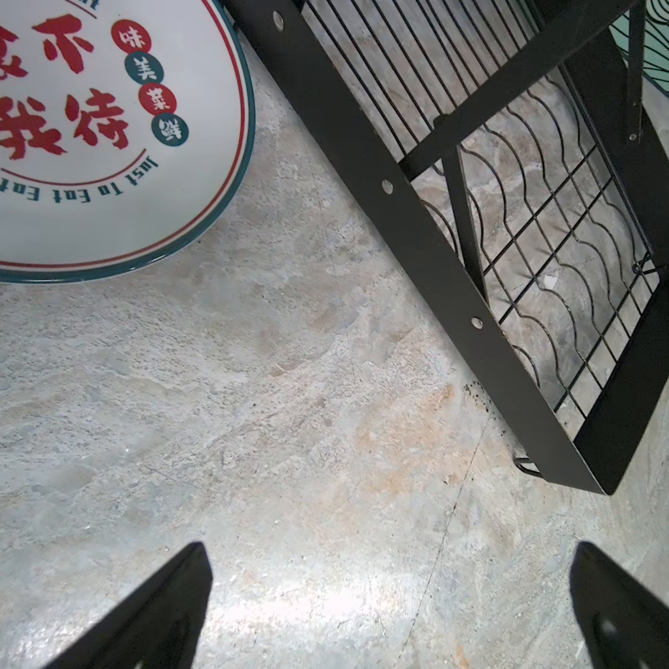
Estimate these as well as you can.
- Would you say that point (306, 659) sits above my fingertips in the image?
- No
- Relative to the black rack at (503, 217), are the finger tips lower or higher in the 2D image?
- Lower
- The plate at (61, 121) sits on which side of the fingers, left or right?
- Left
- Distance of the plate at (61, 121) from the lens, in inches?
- About 7.5 inches
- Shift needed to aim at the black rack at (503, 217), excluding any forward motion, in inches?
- 4.1 inches right, 1.3 inches up
